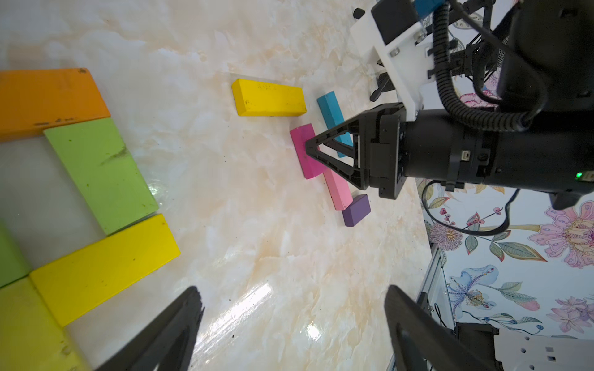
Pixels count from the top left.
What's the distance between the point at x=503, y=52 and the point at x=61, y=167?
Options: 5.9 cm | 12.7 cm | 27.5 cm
27.5 cm
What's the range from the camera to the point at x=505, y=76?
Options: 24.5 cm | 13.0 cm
13.0 cm
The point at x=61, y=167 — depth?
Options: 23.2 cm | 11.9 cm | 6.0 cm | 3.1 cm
11.9 cm
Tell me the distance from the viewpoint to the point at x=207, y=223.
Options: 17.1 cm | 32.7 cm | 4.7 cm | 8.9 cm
17.1 cm
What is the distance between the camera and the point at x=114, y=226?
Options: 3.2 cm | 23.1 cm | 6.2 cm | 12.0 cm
12.0 cm
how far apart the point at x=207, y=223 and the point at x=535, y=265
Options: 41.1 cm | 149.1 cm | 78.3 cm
78.3 cm
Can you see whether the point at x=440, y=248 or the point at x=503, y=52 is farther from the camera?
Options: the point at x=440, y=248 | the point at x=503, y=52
the point at x=440, y=248
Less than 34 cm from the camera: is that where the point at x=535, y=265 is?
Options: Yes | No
No
